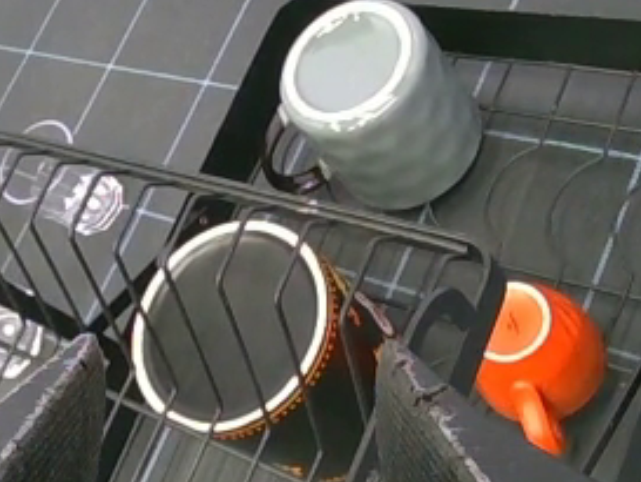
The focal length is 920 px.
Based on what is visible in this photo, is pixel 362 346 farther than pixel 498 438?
Yes

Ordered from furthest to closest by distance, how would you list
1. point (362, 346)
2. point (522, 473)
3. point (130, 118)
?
point (130, 118), point (362, 346), point (522, 473)

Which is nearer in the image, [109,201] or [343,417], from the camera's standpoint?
[343,417]

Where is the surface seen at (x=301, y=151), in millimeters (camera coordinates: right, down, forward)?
(-13, -59, 611)

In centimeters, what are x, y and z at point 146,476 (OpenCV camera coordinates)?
(-10.8, 14.5, 56.1)

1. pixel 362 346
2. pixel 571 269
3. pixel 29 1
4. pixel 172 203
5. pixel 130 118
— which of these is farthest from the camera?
pixel 29 1

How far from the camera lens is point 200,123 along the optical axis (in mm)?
662

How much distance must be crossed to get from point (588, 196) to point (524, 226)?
0.037 metres

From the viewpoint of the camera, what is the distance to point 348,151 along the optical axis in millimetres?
477

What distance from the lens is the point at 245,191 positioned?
30.1 centimetres

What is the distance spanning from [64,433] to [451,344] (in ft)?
0.503

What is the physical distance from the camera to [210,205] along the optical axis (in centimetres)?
55.7

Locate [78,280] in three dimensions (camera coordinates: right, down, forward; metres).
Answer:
(-0.174, 0.029, 0.649)

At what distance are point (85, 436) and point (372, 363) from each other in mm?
323

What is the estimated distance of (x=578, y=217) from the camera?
513 mm

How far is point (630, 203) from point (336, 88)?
0.170 metres

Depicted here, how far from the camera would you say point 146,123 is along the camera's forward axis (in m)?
0.686

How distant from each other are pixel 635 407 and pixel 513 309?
0.297ft

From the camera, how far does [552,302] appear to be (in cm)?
42.2

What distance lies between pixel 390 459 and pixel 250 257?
11.89 inches

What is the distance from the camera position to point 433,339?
0.247 m

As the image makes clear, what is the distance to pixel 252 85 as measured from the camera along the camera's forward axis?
575mm

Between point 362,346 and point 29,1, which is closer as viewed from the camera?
point 362,346
